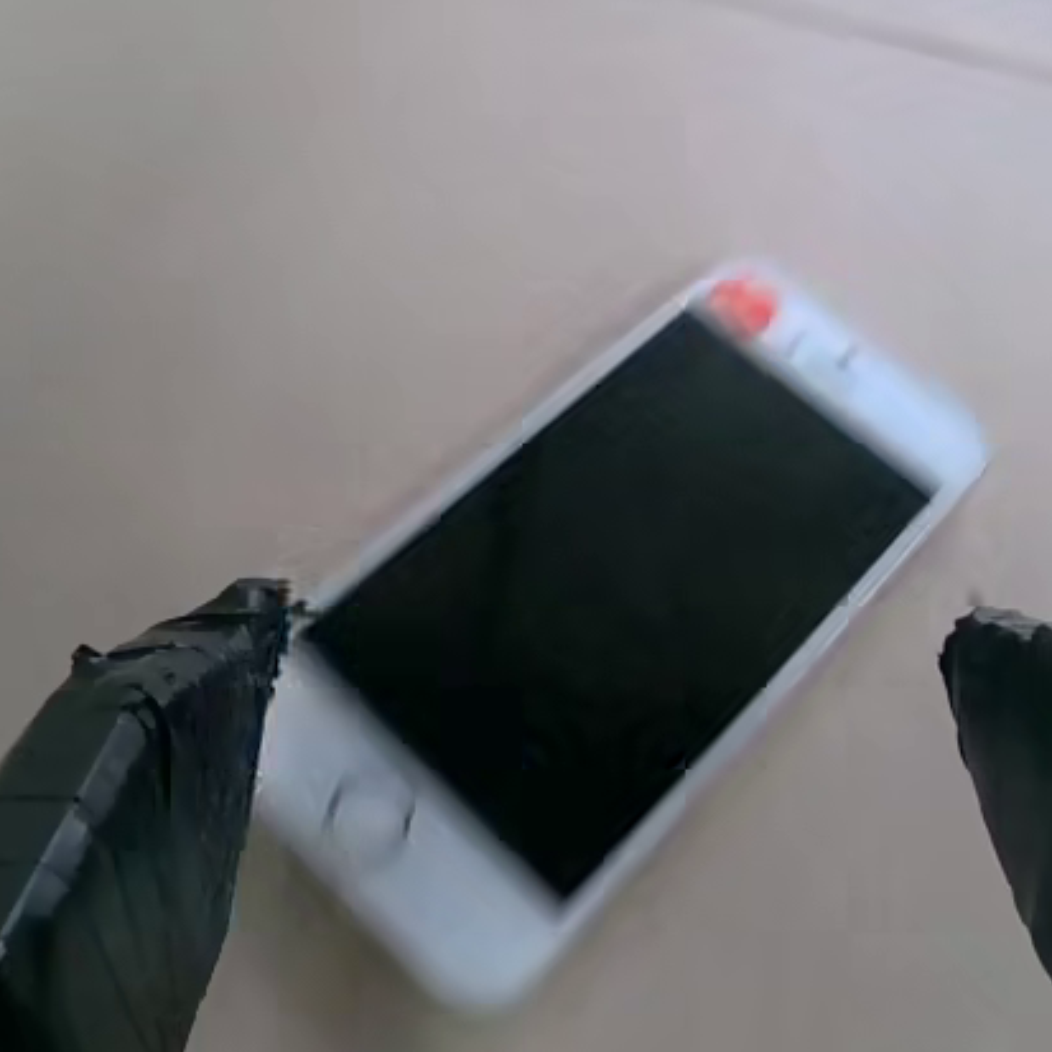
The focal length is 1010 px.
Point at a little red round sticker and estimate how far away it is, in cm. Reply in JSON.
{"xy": [739, 299], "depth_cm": 17.1}
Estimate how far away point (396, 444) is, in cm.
15.7
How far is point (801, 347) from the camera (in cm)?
16.7
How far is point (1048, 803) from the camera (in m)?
0.08
